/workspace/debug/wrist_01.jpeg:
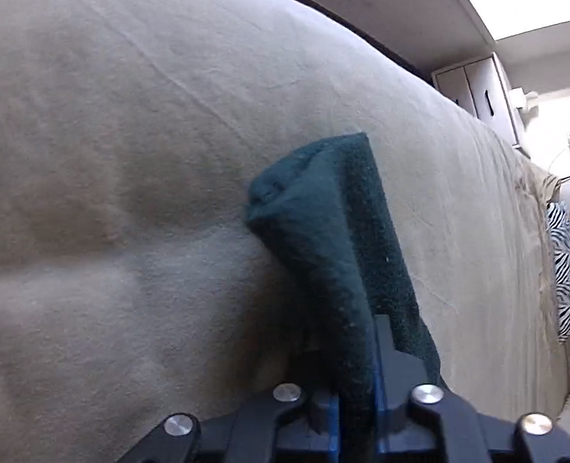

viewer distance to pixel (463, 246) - 26.2 centimetres
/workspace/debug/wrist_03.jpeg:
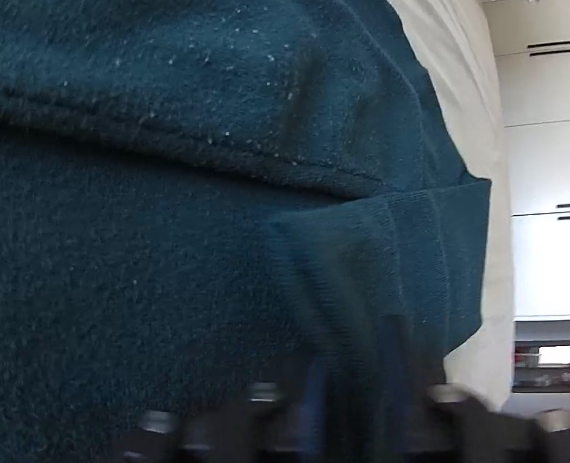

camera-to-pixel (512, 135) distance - 145.1 centimetres
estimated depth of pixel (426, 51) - 30.5 centimetres
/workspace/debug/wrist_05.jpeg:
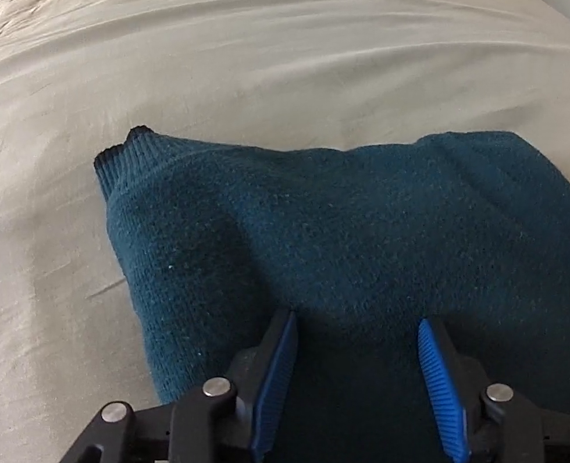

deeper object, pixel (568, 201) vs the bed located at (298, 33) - the bed located at (298, 33)
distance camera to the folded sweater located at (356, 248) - 14.4 centimetres
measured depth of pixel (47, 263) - 16.1 centimetres
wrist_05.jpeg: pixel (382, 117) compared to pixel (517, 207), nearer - pixel (517, 207)
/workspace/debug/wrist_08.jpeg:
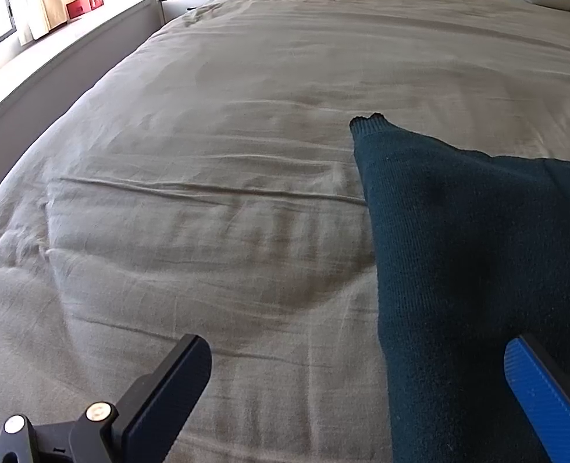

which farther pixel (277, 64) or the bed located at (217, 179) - pixel (277, 64)
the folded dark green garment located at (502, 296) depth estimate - 15.3 centimetres
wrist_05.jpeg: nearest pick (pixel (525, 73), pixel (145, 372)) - pixel (145, 372)
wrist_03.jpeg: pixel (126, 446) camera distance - 6.7 centimetres
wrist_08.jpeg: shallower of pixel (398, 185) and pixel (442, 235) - pixel (442, 235)
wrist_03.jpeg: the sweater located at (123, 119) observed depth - 8.1 centimetres
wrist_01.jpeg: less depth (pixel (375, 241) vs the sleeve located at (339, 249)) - the sleeve located at (339, 249)
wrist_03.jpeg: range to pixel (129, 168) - 8.7 centimetres
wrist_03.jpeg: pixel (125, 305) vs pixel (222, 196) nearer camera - pixel (125, 305)
